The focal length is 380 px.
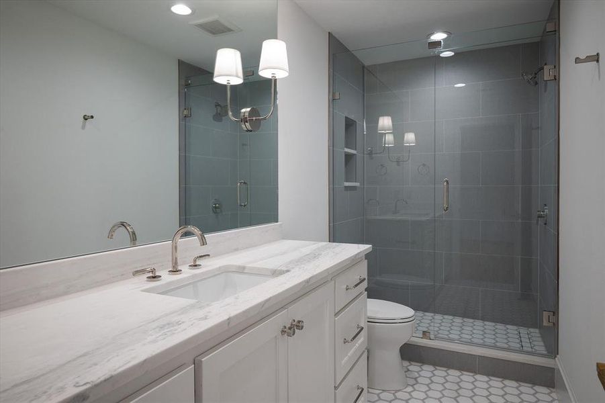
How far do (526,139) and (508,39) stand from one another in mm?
689

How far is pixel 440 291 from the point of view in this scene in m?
2.87

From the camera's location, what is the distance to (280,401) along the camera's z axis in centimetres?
109

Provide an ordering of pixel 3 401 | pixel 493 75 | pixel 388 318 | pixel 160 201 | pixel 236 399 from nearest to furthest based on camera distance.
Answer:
pixel 3 401, pixel 236 399, pixel 160 201, pixel 388 318, pixel 493 75

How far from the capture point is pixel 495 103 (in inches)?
106

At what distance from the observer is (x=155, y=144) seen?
1.40 meters

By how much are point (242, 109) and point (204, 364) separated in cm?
134

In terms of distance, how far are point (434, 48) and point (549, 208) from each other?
1319mm

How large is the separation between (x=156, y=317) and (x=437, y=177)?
2.41 m

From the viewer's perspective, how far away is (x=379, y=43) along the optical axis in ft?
10.2

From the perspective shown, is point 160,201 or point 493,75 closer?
point 160,201

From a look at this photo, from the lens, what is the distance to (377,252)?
305 centimetres

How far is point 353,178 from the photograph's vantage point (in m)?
3.04

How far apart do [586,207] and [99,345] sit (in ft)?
5.87

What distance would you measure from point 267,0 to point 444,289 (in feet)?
7.52

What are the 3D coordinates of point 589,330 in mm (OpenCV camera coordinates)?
(1148, 515, 1538)

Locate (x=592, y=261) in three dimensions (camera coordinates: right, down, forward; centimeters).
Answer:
(113, 23, 149)

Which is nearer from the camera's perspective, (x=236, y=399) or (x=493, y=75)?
(x=236, y=399)

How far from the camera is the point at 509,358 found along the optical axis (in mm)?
2402

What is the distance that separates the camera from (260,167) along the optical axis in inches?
79.9

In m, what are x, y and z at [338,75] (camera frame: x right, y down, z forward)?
(0.28, -0.97, 2.95)

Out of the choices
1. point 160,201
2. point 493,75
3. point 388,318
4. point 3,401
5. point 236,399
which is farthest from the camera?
point 493,75

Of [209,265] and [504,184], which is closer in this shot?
[209,265]
